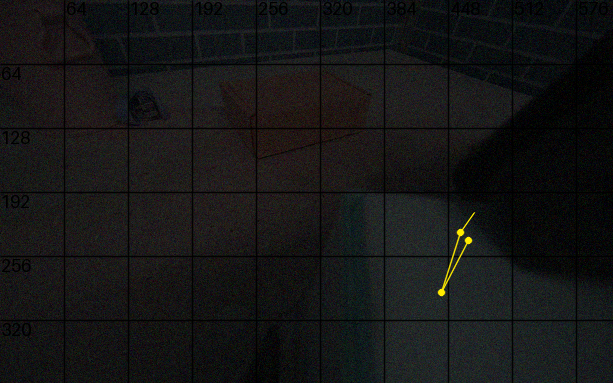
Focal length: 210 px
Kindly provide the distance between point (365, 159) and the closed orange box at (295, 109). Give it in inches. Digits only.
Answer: 3.6
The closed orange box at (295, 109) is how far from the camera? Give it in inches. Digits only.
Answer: 8.6
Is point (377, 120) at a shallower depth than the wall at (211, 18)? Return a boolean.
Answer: true
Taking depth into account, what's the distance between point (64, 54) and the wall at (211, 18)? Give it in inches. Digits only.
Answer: 11.6
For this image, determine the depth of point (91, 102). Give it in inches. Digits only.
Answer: 9.3
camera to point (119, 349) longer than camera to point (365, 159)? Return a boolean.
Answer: false
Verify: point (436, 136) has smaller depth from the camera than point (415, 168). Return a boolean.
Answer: false
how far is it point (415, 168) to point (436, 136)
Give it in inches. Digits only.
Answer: 3.5
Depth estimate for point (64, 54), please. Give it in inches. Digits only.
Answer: 8.1
